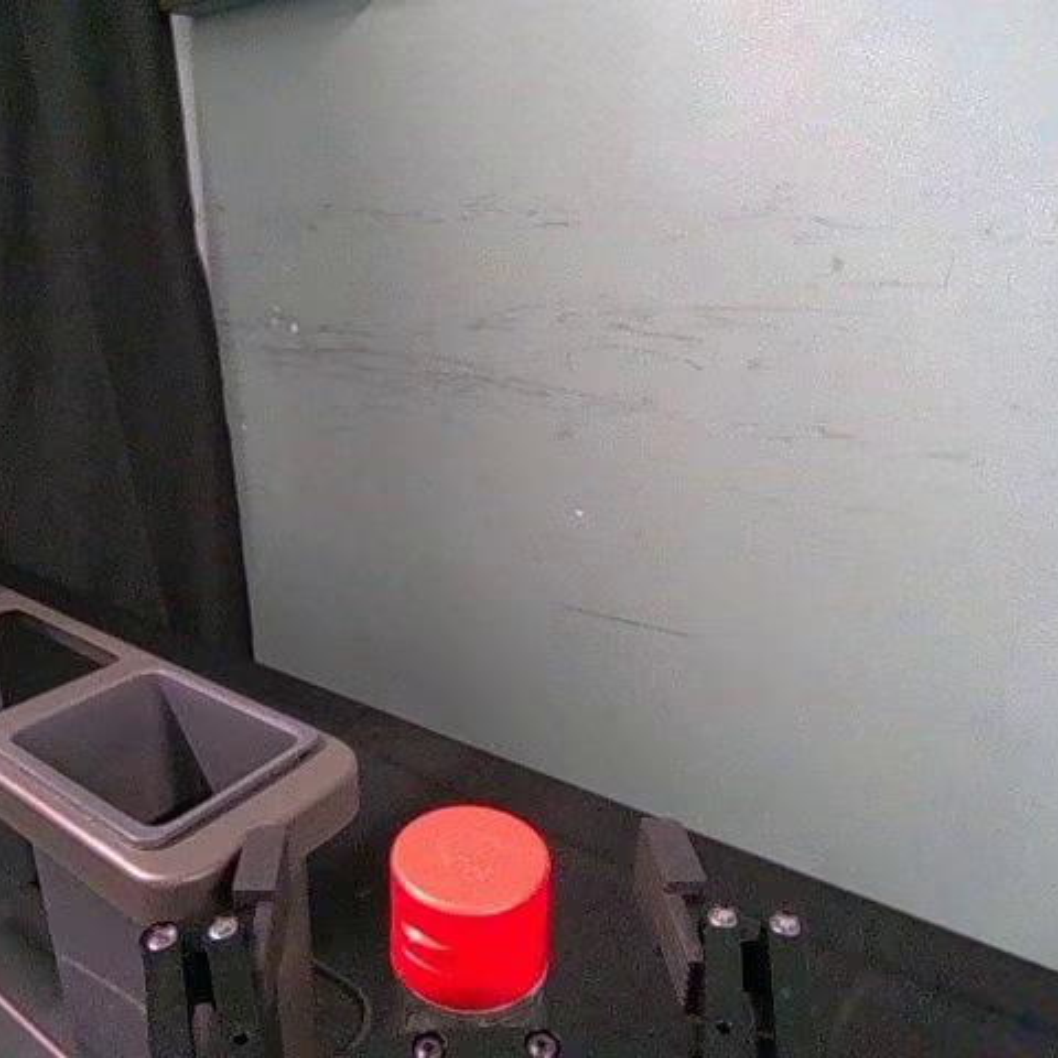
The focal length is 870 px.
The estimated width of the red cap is 2.7 centimetres.
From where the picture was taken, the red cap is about 15.1 centimetres away.
